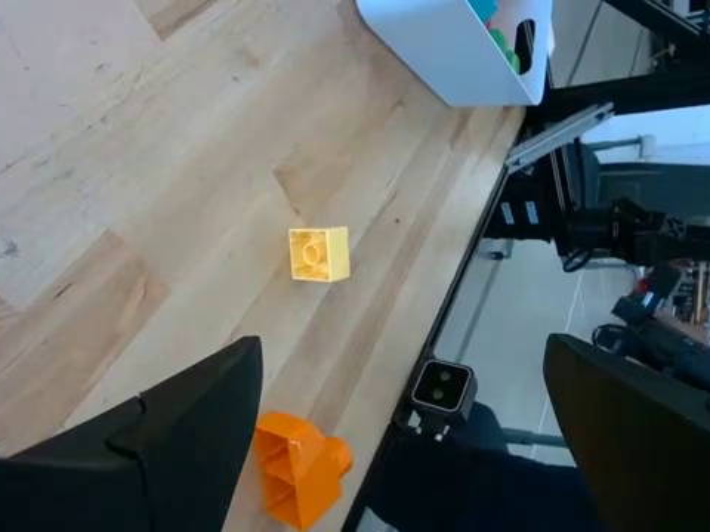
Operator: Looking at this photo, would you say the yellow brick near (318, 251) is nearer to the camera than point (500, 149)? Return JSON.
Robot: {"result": true}
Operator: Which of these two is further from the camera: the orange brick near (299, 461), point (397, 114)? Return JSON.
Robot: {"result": "point (397, 114)"}
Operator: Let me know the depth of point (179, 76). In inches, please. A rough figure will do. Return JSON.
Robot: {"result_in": 9}
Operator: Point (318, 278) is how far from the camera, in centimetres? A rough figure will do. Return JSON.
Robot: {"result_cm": 29}
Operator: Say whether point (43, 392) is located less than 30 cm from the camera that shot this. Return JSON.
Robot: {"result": true}
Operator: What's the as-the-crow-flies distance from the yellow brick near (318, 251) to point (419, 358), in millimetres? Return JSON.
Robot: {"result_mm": 191}
